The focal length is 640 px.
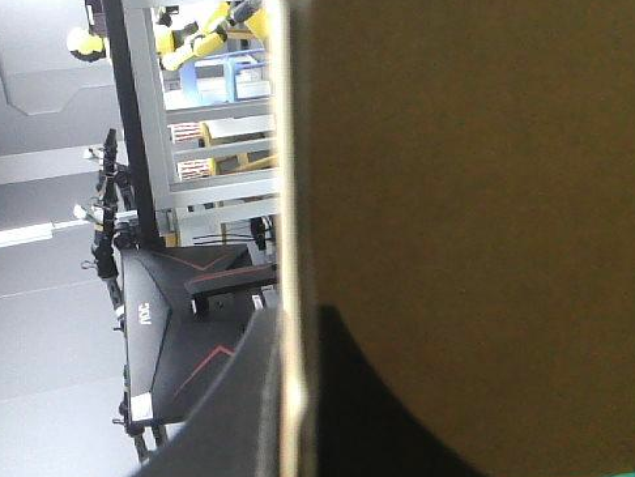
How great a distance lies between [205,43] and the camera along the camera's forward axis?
287.4 cm

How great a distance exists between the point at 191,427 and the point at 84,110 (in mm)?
5483

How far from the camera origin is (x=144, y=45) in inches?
56.54

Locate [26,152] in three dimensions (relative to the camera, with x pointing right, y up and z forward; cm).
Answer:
(-238.0, 70.6, 519.4)

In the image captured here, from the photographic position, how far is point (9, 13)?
4683 mm

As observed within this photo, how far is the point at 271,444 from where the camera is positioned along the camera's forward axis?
3.02 inches

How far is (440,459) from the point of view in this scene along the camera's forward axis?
74 mm

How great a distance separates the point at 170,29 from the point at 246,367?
3.14 metres

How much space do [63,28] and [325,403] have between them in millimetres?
5359

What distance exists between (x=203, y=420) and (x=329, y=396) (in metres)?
0.02

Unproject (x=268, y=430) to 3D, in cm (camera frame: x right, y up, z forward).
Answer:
(-0.6, -2.3, 7.9)

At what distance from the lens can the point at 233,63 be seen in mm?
3412

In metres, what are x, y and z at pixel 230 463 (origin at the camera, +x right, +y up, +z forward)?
(-0.009, -0.024, 0.072)

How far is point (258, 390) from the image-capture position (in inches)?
3.47

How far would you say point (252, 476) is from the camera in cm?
6.9

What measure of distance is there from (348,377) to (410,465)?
22 millimetres

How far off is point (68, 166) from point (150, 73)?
412.6cm

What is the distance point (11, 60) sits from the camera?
4829 millimetres
